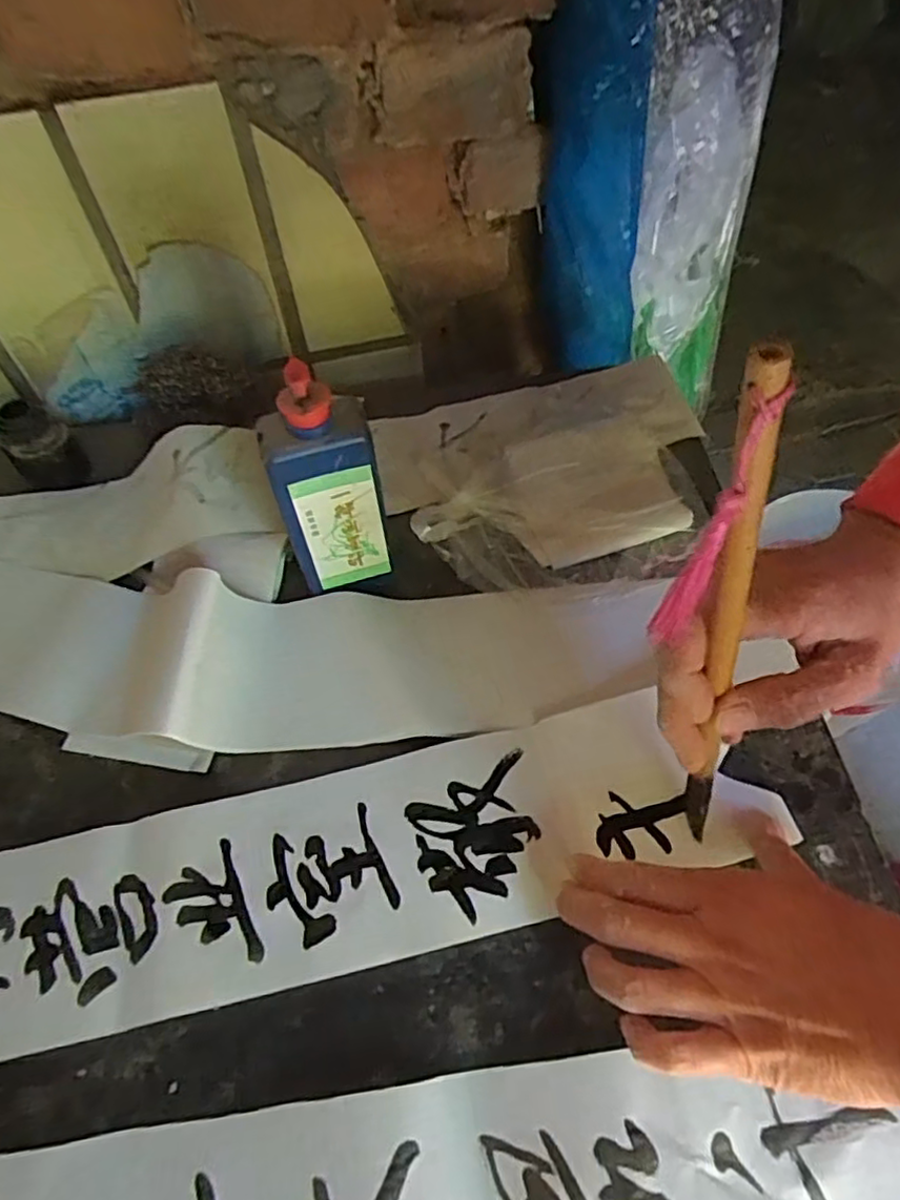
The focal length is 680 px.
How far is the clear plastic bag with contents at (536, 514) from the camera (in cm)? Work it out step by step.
Endpoints: (413, 533), (681, 485)
Actual size ≈ 18.1 cm
Size in the image = √((681 - 413)² + (533 - 485)²) = 272 px
Depth = focal length × actual size / size in the image = 680 × 18.1 / 272 = 45.3 cm
